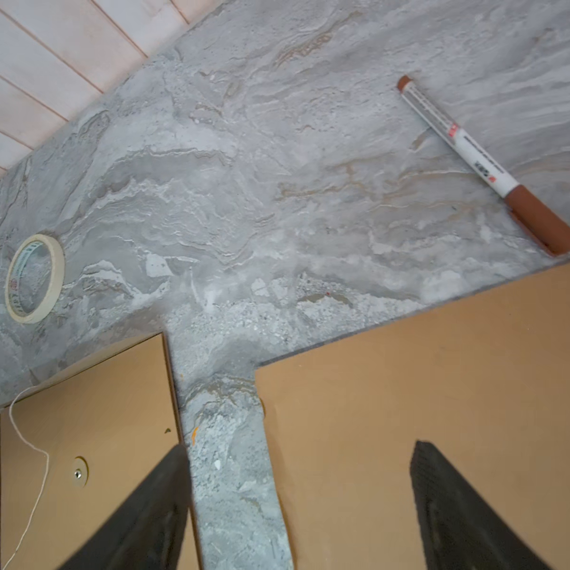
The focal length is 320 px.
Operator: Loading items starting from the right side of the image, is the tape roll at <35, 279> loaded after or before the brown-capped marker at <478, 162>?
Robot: after
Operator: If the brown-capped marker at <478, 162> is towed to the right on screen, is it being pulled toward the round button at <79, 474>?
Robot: no
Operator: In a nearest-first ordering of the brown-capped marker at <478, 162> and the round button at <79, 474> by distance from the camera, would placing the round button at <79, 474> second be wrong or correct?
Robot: correct
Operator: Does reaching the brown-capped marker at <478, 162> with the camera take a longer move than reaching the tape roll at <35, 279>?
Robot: no
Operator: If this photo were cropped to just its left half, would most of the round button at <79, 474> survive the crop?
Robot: yes
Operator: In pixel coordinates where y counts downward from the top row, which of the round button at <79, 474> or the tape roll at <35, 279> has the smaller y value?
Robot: the tape roll
